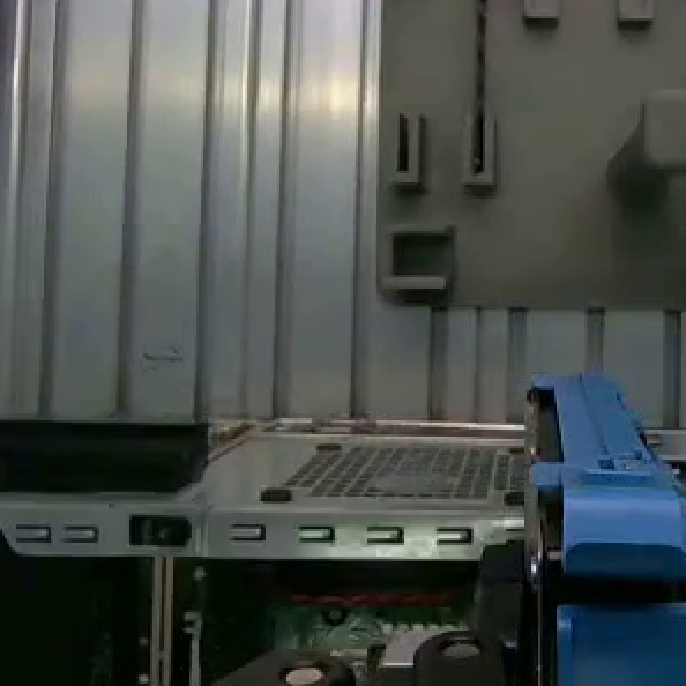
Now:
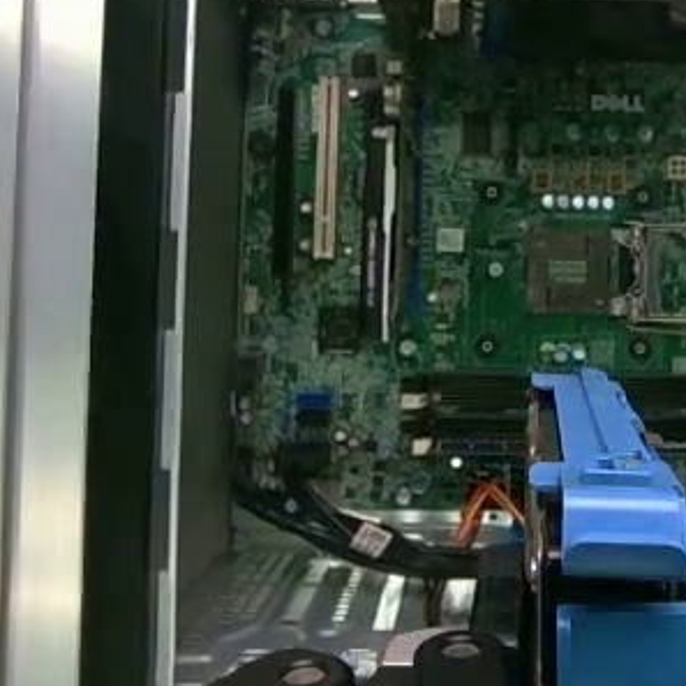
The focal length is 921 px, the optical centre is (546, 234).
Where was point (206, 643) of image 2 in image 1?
out of view
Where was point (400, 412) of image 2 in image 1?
out of view
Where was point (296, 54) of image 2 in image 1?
hidden
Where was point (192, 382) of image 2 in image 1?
out of view
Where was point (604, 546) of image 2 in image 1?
moved
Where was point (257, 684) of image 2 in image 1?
on the gripper
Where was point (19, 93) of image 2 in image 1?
out of view
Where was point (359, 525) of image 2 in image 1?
out of view
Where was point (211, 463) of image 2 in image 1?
out of view
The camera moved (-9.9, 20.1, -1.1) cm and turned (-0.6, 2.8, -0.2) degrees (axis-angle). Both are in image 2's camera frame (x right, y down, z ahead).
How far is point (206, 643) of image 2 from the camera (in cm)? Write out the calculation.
In image 1: out of view, so can't triangulate
Depth by eye ≈ 32.3 cm
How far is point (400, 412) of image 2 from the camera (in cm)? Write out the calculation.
In image 1: out of view, so can't triangulate
Depth by eye ≈ 44.3 cm
